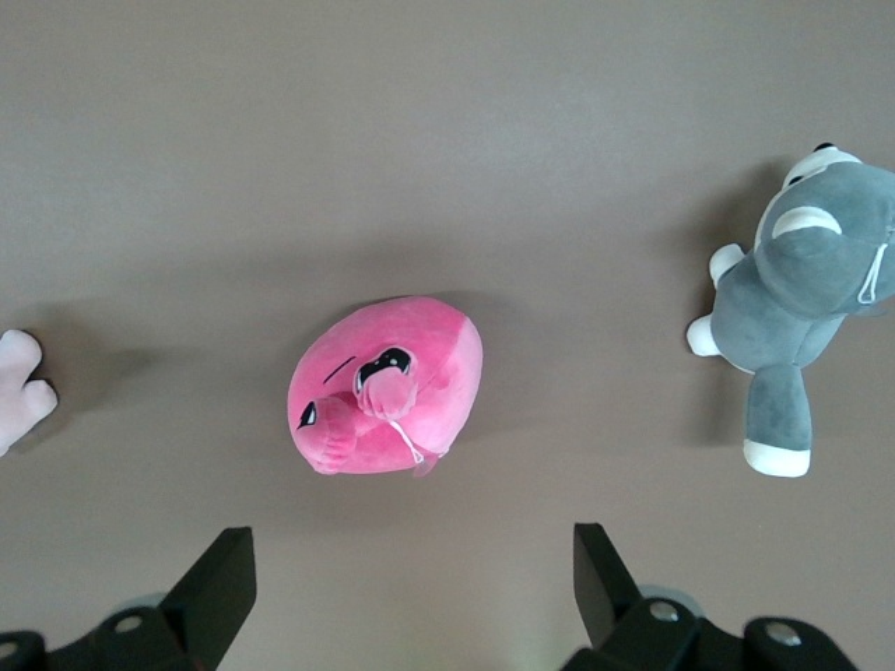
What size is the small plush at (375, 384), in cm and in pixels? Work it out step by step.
Actual size ≈ 15.9 cm
Endpoints: (291, 383), (477, 386)
Size in the image = √((477 − 291)² + (386 − 383)²) = 186 px
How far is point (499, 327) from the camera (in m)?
0.552
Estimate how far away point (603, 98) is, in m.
0.493
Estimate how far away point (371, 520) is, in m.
0.612
